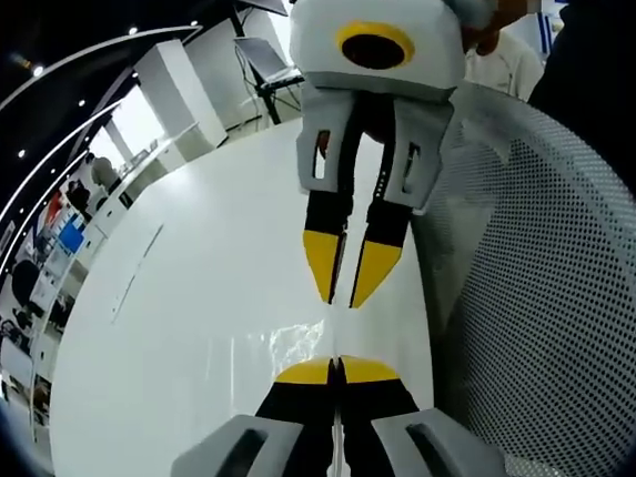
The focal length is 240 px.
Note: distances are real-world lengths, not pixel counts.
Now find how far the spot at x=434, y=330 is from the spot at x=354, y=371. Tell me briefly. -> Around 5.7 in, point to point.
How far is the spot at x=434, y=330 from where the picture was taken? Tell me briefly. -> Maybe 7.5 in.
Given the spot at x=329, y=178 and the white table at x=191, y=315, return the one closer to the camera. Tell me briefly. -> The spot at x=329, y=178 is closest.
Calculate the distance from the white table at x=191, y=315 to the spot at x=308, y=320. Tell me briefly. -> About 7.1 in.
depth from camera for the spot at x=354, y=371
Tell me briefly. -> The depth is 3.4 in.
